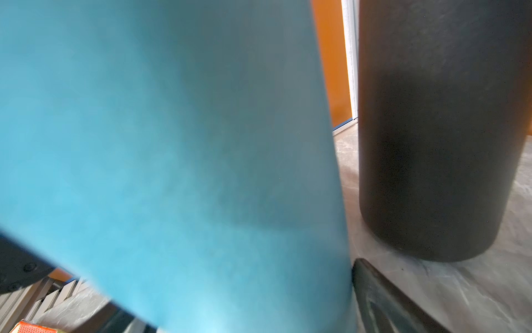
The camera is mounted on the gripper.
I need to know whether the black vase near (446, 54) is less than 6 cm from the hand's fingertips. no
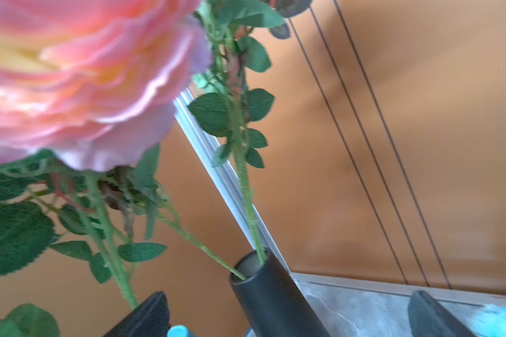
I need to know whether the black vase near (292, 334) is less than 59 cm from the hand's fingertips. yes
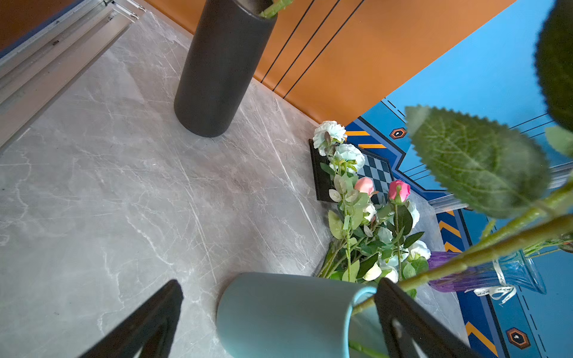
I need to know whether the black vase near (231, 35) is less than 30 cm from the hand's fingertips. yes
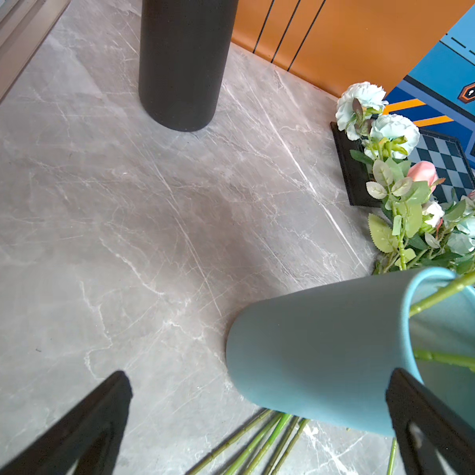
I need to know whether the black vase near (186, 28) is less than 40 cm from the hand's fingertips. yes
